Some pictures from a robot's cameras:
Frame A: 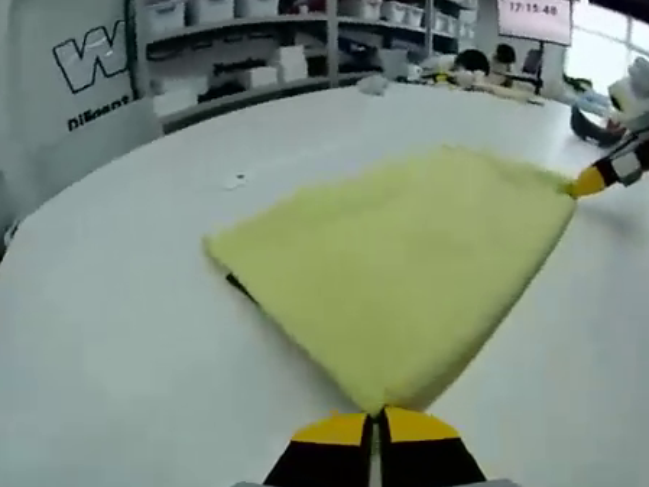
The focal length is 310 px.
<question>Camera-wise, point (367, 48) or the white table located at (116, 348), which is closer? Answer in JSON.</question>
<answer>{"estimate": "white table located at (116, 348)"}</answer>
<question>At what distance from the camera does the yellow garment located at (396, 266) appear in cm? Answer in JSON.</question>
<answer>{"estimate_cm": 20.2}</answer>
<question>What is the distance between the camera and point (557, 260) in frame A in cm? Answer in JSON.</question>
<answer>{"estimate_cm": 20.1}</answer>
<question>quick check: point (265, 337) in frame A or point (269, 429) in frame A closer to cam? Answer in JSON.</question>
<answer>{"estimate": "point (269, 429) in frame A"}</answer>
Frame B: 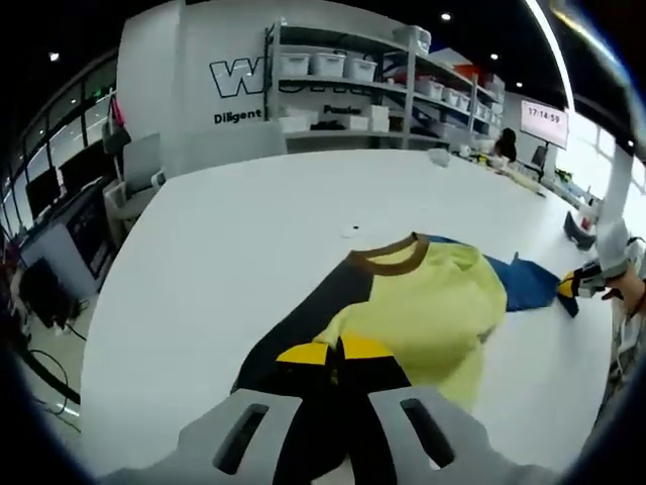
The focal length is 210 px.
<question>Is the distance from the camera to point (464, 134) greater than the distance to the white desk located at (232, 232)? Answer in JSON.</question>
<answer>{"estimate": true}</answer>
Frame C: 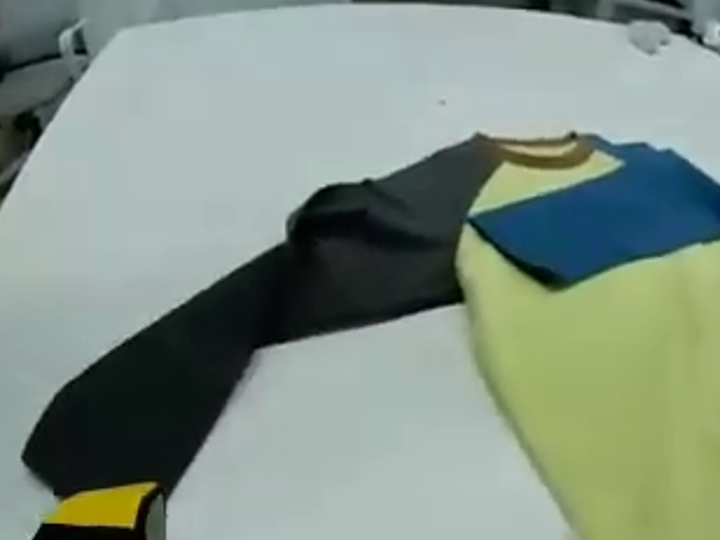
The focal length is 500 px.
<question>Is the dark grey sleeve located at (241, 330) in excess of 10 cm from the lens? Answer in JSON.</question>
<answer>{"estimate": true}</answer>
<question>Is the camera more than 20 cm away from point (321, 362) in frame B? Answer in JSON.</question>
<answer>{"estimate": false}</answer>
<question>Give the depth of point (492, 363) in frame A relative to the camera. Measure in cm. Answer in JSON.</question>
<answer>{"estimate_cm": 14.0}</answer>
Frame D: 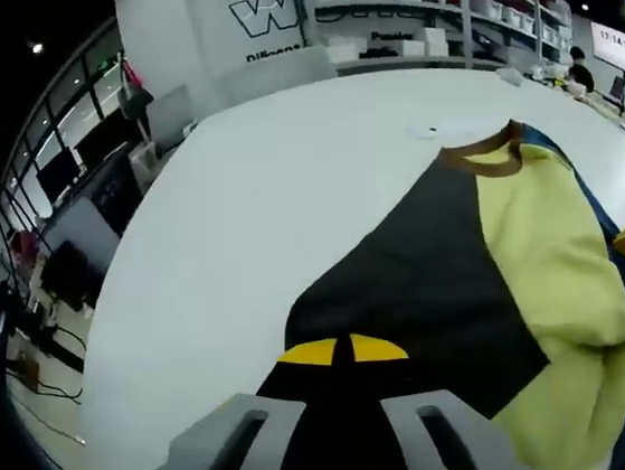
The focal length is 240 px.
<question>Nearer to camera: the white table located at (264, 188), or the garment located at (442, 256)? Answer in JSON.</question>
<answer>{"estimate": "garment"}</answer>
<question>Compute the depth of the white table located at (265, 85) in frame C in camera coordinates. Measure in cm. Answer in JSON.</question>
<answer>{"estimate_cm": 58.5}</answer>
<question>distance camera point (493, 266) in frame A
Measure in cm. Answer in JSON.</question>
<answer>{"estimate_cm": 19.9}</answer>
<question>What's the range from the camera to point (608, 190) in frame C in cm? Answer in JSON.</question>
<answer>{"estimate_cm": 41.0}</answer>
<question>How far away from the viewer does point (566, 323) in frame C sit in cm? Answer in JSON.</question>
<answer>{"estimate_cm": 29.0}</answer>
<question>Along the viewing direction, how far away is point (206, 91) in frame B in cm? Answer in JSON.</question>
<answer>{"estimate_cm": 155.8}</answer>
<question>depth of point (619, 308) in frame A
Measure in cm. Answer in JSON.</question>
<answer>{"estimate_cm": 14.8}</answer>
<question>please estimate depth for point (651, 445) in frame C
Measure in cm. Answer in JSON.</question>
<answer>{"estimate_cm": 22.2}</answer>
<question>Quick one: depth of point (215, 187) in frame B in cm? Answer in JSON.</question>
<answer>{"estimate_cm": 53.7}</answer>
